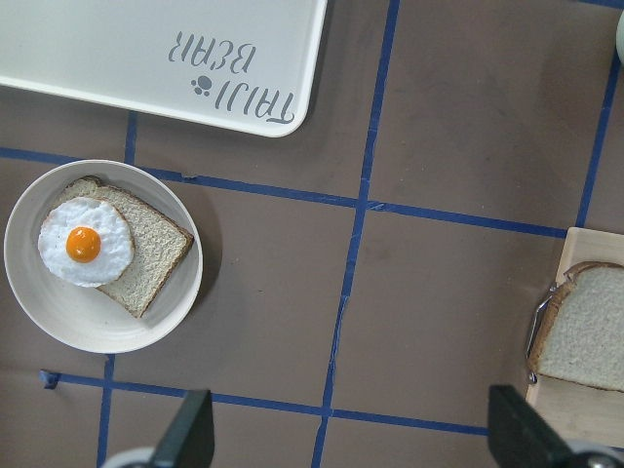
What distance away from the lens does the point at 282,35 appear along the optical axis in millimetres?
450

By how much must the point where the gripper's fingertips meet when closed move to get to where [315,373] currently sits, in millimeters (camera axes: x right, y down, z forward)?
(-10, 99, 346)

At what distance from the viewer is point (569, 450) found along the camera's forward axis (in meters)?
0.111

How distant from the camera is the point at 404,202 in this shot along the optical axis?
480mm

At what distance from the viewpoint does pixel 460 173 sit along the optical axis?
1.563 ft

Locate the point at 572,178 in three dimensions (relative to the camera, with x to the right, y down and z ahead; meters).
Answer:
(0.274, -0.059, 0.480)

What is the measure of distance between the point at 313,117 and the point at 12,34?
308 millimetres

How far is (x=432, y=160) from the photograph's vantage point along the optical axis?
47.4 centimetres

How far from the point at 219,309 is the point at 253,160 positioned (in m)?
0.165

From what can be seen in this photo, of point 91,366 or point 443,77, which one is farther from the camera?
point 91,366

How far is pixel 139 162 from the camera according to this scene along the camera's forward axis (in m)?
0.469

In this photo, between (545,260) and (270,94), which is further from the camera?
(545,260)

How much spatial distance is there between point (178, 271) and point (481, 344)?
34.1cm

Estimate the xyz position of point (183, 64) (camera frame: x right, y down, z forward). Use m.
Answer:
(-0.130, -0.169, 0.452)

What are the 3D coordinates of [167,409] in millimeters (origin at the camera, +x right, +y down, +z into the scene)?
(-165, 197, 509)

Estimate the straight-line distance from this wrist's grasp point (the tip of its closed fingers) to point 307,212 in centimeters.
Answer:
32.9

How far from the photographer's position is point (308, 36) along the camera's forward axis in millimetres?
451

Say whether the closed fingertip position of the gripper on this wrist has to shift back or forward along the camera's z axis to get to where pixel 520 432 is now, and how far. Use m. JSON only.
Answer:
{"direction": "back", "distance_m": 0.038}

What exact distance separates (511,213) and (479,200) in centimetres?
3.8

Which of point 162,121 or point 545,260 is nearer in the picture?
point 162,121

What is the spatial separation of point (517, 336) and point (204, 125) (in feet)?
1.346

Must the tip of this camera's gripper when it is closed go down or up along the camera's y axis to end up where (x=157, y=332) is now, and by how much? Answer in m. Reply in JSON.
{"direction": "down", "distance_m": 0.046}

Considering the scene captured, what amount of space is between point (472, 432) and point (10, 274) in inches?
20.80

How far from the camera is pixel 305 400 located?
511 millimetres

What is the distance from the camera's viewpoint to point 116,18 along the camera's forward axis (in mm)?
444
